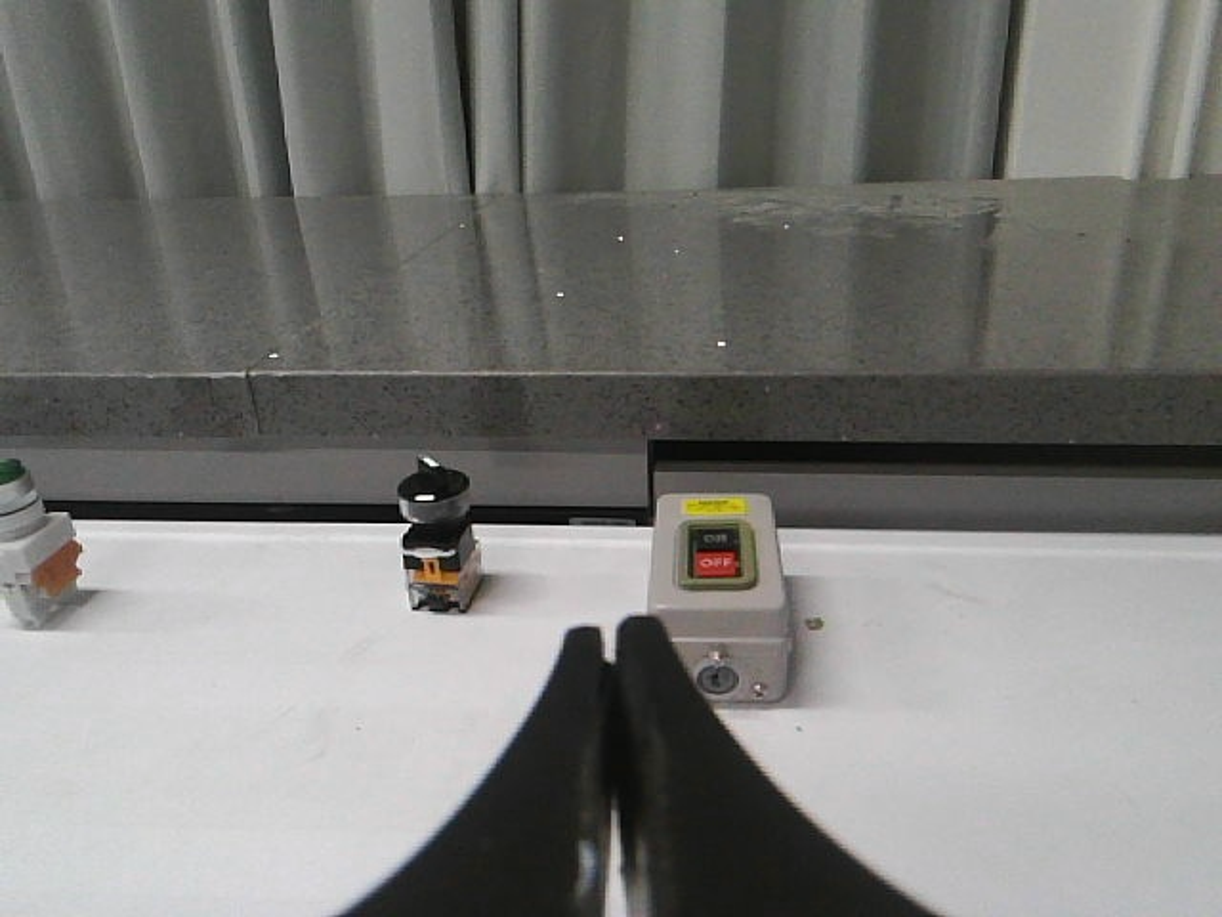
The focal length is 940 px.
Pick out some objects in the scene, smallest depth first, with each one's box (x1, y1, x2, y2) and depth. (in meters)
1. gray push button box: [647, 493, 792, 703]; 0.388 m
2. black push button switch: [689, 525, 739, 552]; 0.421 m

